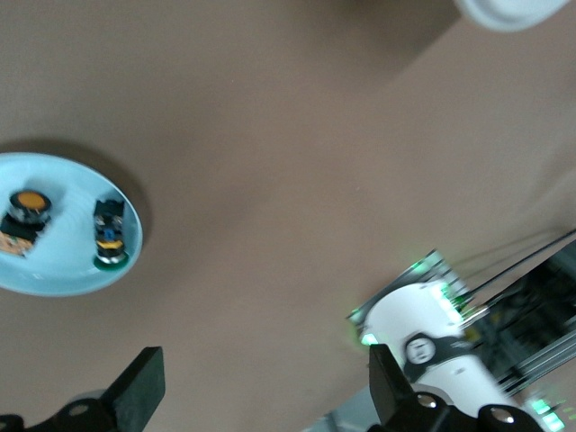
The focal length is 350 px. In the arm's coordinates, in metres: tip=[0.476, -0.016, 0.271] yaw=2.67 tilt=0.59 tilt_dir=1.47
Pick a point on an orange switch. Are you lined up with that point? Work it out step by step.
Orange switch: at (26, 215)
Where the gripper would land: (218, 131)
Gap right in the image ≈ -0.201 m
Gap up in the image ≈ -0.050 m
Image right, in the arm's axes = (cos(yaw), sin(yaw)) = (cos(2.67), sin(2.67)) = (-0.891, 0.454)
Image up, in the arm's axes = (-sin(yaw), cos(yaw)) = (-0.454, -0.891)
Move = gap right * image right + gap up * image up = -0.201 * (-0.891, 0.454) + (-0.050) * (-0.454, -0.891) = (0.202, -0.047) m
New position = tip + move = (0.476, -0.016) + (0.202, -0.047) = (0.678, -0.063) m
Distance to move = sqrt(0.202^2 + (-0.047)^2) = 0.207 m
Lined up (within 0.02 m)? 0.207 >= 0.02, so no
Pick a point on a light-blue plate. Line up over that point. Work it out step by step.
Light-blue plate: at (64, 270)
Where the gripper would land: (218, 131)
Gap right in the image ≈ -0.212 m
Gap up in the image ≈ -0.152 m
Image right, in the arm's axes = (cos(yaw), sin(yaw)) = (cos(2.67), sin(2.67)) = (-0.891, 0.454)
Image up, in the arm's axes = (-sin(yaw), cos(yaw)) = (-0.454, -0.891)
Move = gap right * image right + gap up * image up = -0.212 * (-0.891, 0.454) + (-0.152) * (-0.454, -0.891) = (0.258, 0.039) m
New position = tip + move = (0.476, -0.016) + (0.258, 0.039) = (0.734, 0.023) m
Distance to move = sqrt(0.258^2 + 0.039^2) = 0.261 m
Already lined up (within 0.02 m)? 0.261 >= 0.02, so no
